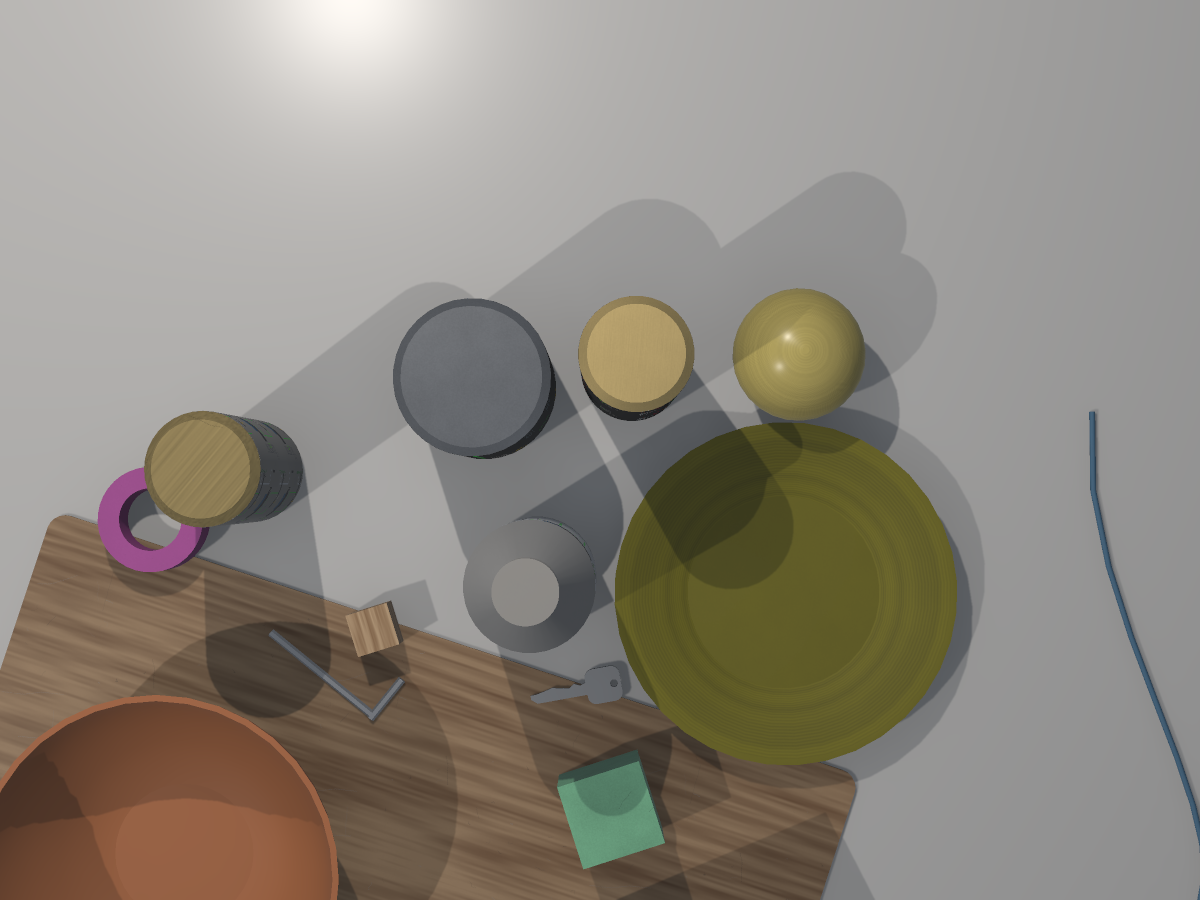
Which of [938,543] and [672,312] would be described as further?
[938,543]

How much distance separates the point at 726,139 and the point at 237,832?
440 mm

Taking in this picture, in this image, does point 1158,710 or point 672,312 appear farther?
point 1158,710

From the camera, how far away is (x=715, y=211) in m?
1.02

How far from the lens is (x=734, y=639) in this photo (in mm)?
1008

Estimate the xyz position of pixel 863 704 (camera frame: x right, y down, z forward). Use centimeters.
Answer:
(13.5, 13.1, 99.9)

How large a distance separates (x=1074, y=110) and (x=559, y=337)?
0.29m

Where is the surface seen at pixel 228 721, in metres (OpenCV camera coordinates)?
(-0.184, 0.135, 0.966)

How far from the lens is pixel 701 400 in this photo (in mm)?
1016

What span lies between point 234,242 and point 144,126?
0.08 meters

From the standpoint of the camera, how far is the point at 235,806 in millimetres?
1006

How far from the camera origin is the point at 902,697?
3.266ft

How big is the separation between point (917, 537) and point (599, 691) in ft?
0.60

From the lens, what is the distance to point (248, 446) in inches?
34.78

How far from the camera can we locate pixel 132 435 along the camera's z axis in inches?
40.01

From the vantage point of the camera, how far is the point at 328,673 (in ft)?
3.32
